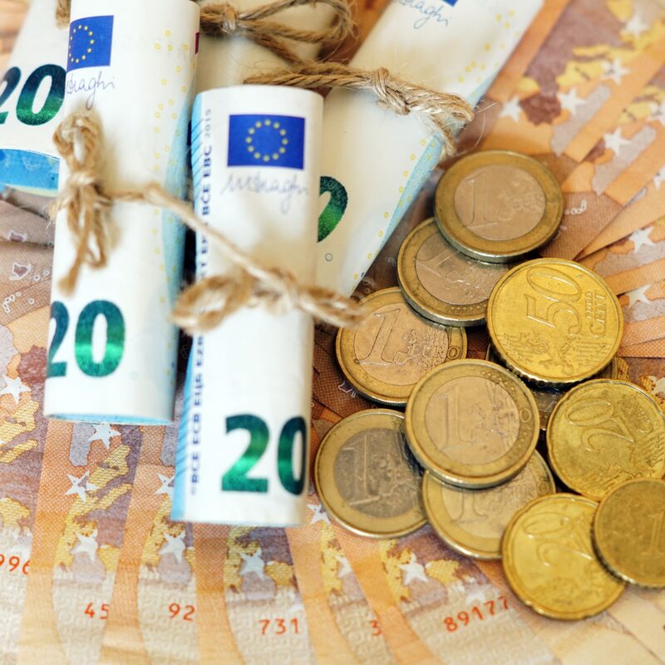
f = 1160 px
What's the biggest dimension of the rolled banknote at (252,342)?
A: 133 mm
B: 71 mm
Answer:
B
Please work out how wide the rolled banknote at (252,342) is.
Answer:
18 mm
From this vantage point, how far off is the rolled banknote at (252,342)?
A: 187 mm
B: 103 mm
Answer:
A
